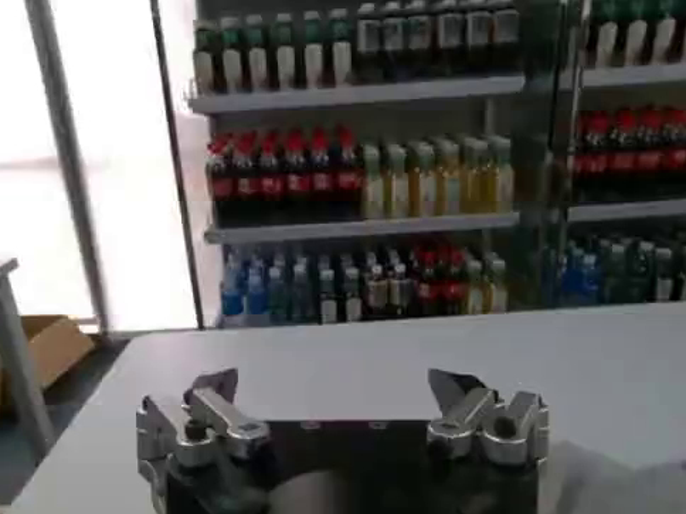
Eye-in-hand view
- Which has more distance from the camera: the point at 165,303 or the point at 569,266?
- I'd go with the point at 165,303.
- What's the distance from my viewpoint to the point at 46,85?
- Looks like 5.6 feet.
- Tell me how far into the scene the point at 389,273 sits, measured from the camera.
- 4.5 feet or so.
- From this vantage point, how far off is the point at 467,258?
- I'd say 4.7 feet.
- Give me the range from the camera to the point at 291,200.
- Close to 4.3 feet.
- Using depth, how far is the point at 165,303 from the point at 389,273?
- Estimated: 3.8 feet.
